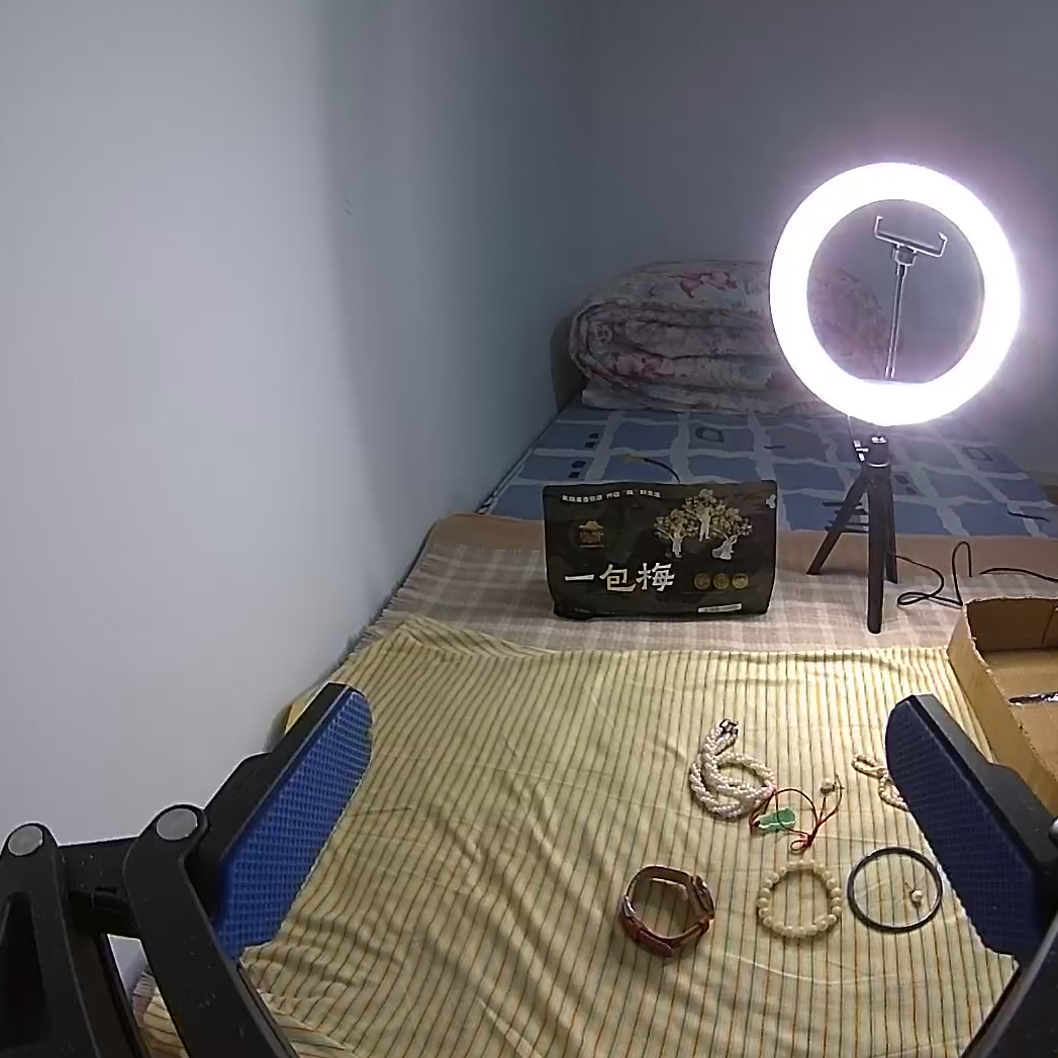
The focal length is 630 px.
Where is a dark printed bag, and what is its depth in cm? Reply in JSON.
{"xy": [629, 551], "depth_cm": 63.3}
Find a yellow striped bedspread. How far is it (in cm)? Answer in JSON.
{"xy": [449, 966], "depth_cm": 30.5}
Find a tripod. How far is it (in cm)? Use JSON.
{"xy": [875, 483], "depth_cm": 62.1}
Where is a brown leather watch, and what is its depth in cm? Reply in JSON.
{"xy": [662, 943], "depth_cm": 31.7}
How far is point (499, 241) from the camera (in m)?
0.951
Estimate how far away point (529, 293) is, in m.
1.125
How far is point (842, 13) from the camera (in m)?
1.295
